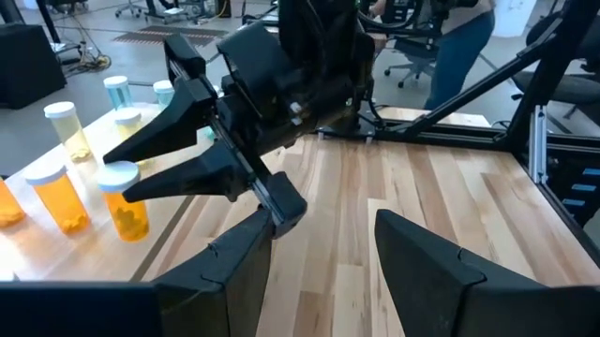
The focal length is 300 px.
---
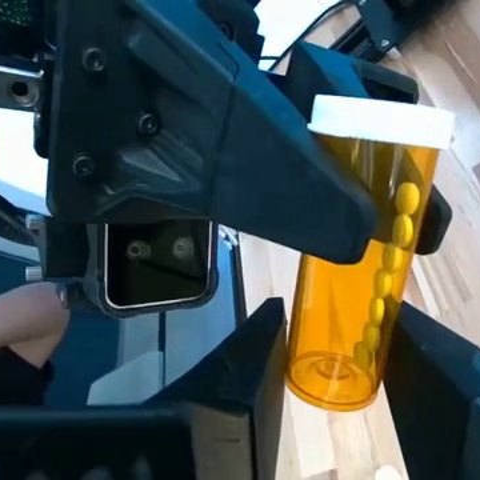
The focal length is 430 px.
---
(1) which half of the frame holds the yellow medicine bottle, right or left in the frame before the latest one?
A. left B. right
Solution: A
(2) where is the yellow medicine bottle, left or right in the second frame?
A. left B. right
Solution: B
